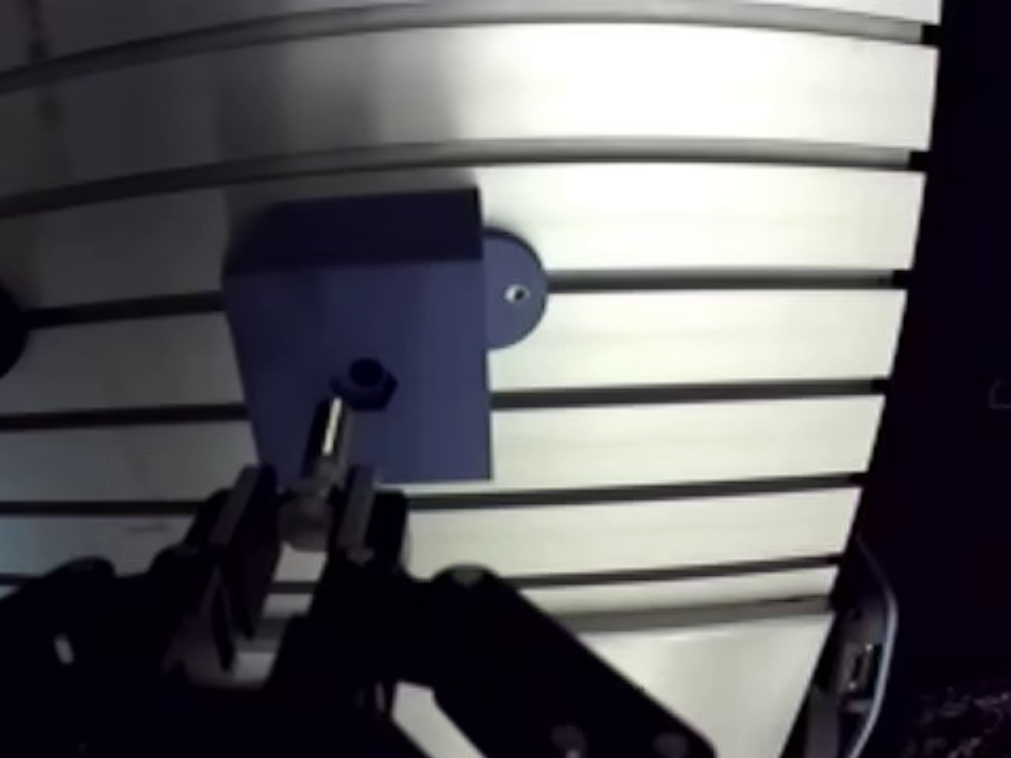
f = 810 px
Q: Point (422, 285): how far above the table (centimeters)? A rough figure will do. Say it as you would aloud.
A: seven centimetres
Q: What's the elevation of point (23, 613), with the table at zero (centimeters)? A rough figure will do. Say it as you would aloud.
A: twenty centimetres
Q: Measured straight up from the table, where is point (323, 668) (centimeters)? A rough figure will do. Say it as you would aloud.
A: twenty-one centimetres
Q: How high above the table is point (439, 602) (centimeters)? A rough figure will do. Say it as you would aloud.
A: eighteen centimetres
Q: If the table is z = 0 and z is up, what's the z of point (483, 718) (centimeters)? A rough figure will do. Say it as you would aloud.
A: twenty centimetres
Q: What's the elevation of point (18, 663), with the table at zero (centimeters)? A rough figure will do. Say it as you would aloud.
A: twenty-one centimetres
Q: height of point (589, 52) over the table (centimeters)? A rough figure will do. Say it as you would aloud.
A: zero centimetres
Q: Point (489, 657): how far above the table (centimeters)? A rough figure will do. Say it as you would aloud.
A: twenty centimetres
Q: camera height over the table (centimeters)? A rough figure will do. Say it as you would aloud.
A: twenty-eight centimetres
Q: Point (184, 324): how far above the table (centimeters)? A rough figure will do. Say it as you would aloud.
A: zero centimetres
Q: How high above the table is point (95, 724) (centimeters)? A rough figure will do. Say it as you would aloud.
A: twenty-two centimetres
